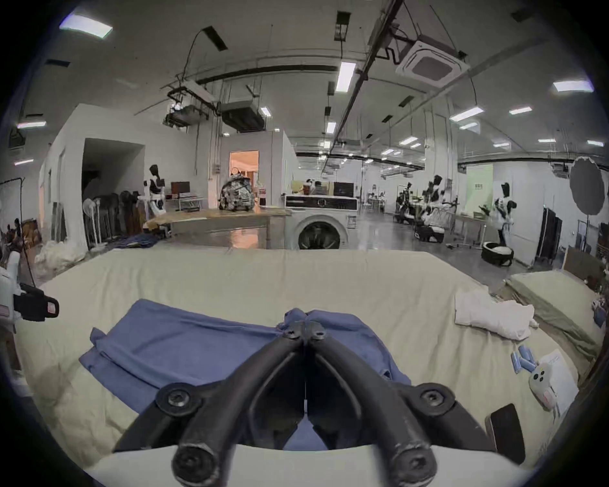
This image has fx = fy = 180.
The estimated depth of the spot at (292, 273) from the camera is 68.4 cm.
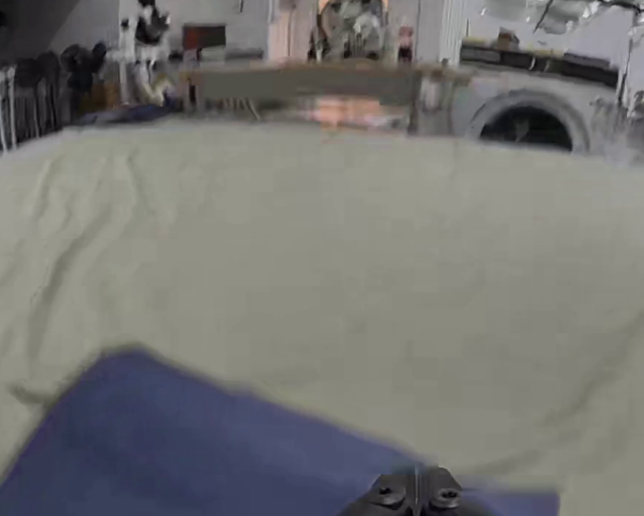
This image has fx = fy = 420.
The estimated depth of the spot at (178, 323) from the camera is 30.0 cm.
